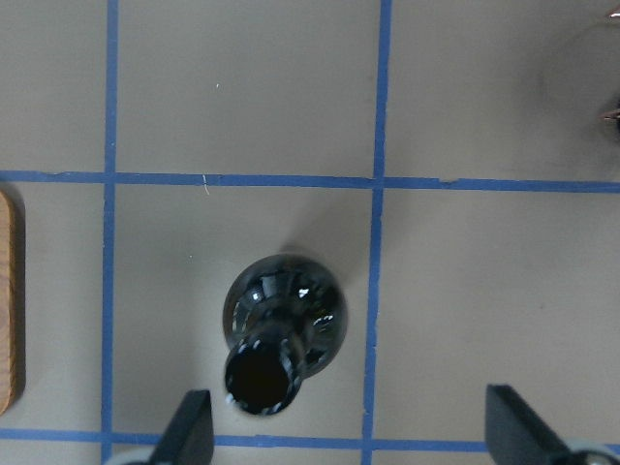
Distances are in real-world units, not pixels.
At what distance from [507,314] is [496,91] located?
20.1 centimetres

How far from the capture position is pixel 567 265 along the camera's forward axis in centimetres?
40.4

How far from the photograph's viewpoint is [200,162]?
1.327 feet

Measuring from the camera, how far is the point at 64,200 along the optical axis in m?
0.407

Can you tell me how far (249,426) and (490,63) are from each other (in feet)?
1.298

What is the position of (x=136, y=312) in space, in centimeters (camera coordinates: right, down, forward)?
(-16.5, 7.6, 41.1)

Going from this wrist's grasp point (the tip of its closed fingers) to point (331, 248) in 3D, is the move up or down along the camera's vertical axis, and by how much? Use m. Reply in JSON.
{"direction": "up", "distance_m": 0.043}

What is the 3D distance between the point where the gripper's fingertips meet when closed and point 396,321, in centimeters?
25.7

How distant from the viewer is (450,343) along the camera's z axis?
0.408 m

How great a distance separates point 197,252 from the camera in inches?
16.07

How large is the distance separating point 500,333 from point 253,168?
27.0 centimetres

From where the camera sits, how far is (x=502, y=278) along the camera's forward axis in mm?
405

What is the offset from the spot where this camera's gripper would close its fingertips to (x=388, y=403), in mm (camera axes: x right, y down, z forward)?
(56, 100, 252)

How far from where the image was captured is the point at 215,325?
41.1 cm

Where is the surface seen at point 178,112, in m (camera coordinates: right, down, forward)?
(-0.123, -0.105, 0.403)

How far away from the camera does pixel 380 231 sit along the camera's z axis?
40.5 centimetres

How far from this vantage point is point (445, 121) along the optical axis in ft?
1.311

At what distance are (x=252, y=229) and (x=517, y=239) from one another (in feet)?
0.787

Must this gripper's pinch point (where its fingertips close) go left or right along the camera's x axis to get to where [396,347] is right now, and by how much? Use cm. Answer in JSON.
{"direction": "right", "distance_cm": 6.3}

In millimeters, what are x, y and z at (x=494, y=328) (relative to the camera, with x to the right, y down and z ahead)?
(163, 90, 407)

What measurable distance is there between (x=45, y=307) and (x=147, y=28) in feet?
0.890

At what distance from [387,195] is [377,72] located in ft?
0.360
